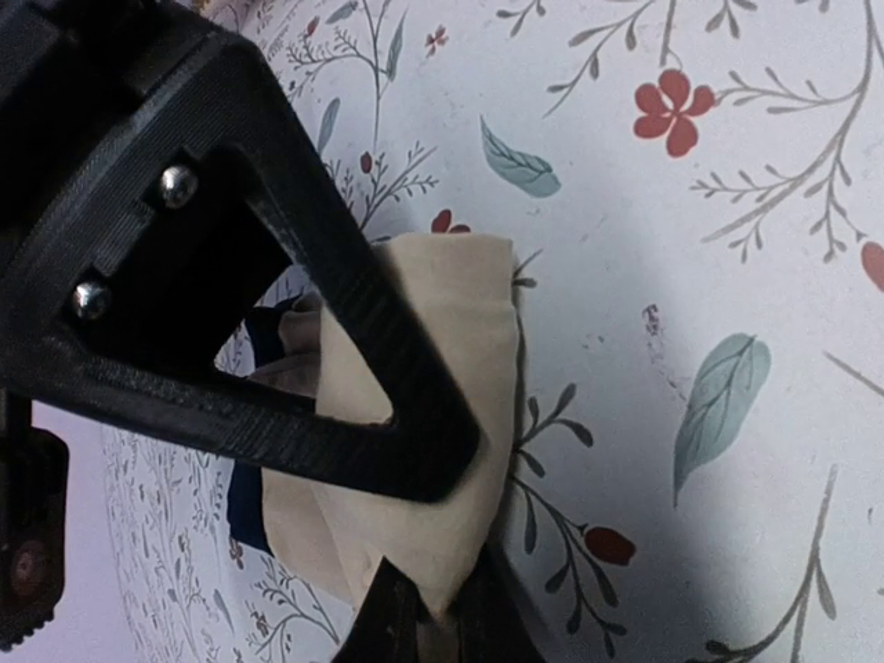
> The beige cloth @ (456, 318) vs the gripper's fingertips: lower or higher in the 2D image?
In the 2D image, the beige cloth @ (456, 318) appears higher than the gripper's fingertips.
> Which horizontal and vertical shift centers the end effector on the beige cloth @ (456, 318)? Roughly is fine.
Approximately 0 in to the right and 2 in up.
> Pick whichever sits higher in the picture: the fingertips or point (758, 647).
The fingertips are higher in the picture.
